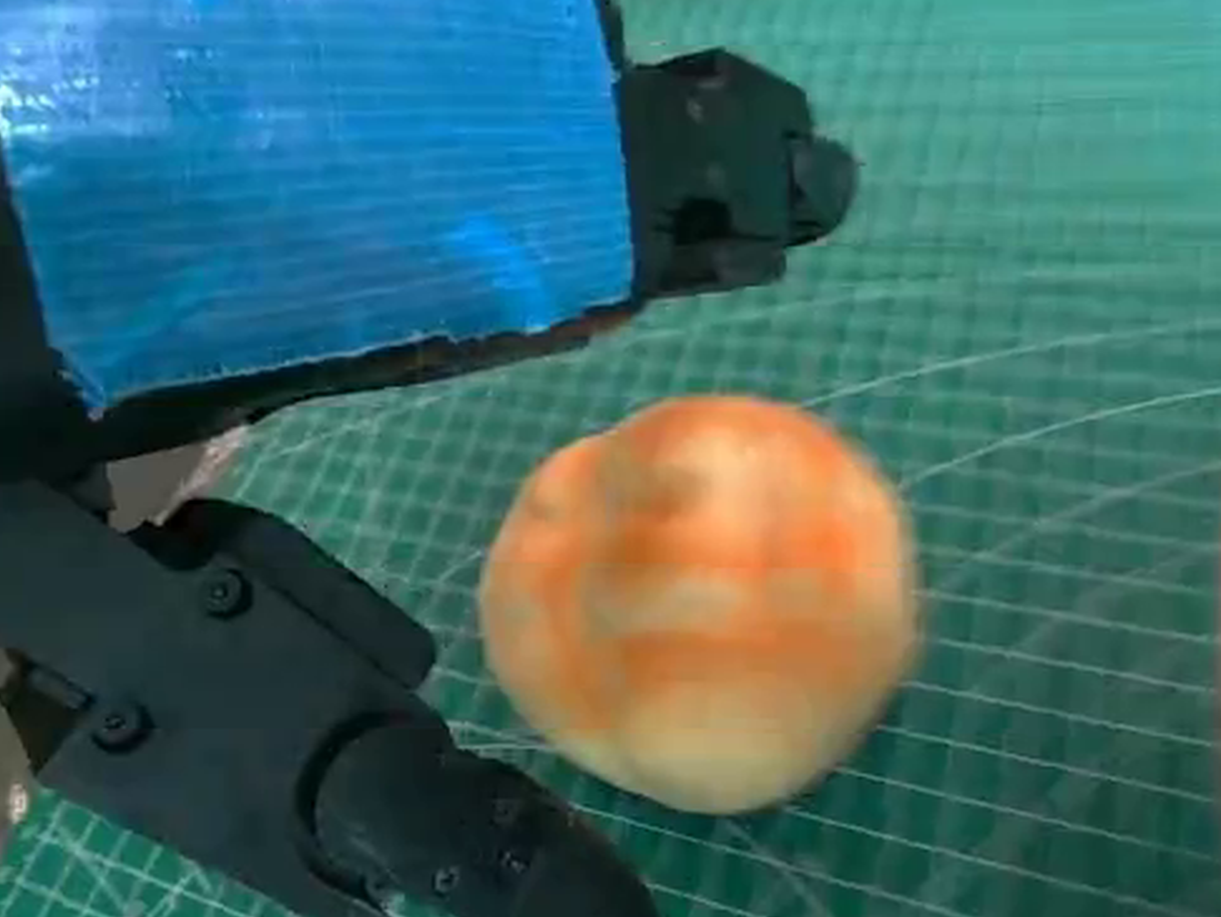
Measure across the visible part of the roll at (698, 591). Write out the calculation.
Physical size ~ 7.5 cm
Edge pixels: (532, 473), (875, 718)
Apparent size = sqrt((875 - 532)**2 + (718 - 473)**2) = 422 px
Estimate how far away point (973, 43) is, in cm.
27.7
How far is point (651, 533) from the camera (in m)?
0.156
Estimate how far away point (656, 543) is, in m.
0.155
